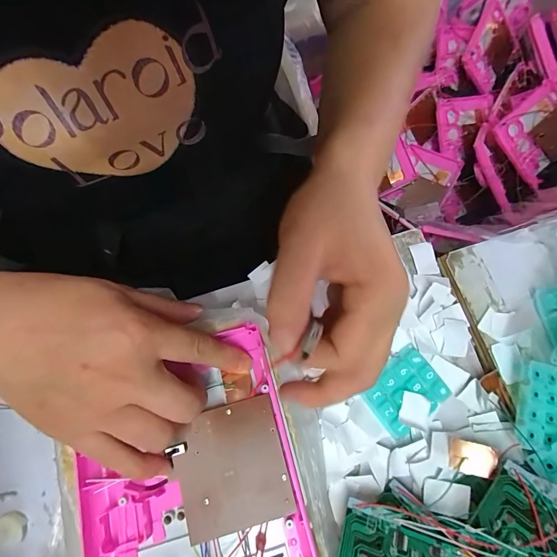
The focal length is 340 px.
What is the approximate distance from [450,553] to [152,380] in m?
0.209

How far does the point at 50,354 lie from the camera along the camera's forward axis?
170mm

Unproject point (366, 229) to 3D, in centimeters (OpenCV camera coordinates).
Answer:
(4.4, -2.4, 17.2)

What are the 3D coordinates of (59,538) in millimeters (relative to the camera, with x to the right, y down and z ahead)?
(-158, 189, 244)

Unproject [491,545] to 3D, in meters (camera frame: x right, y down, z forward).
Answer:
(0.130, 0.163, 0.204)

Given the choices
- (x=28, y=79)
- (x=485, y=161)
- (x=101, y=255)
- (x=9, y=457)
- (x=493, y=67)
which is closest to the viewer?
(x=28, y=79)

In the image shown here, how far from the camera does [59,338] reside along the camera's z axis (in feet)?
0.566

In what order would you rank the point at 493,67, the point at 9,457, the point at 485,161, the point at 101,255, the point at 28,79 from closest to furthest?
the point at 28,79, the point at 9,457, the point at 101,255, the point at 485,161, the point at 493,67

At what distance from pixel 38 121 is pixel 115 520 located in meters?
0.238

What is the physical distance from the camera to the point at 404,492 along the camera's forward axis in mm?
237

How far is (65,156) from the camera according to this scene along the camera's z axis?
193 millimetres

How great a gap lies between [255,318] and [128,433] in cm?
10.8

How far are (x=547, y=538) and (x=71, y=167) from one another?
0.351 m

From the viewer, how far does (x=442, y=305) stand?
0.912 ft

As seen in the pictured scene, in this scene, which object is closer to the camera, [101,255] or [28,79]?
[28,79]

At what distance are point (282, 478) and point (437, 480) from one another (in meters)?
0.113

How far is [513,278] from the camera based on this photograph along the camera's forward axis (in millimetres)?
277

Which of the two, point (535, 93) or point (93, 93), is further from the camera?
point (535, 93)

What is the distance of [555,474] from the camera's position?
223 mm

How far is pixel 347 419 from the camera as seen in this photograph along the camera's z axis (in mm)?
258

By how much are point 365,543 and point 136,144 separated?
11.39 inches

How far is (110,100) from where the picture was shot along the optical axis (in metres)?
0.182

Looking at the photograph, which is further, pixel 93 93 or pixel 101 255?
pixel 101 255
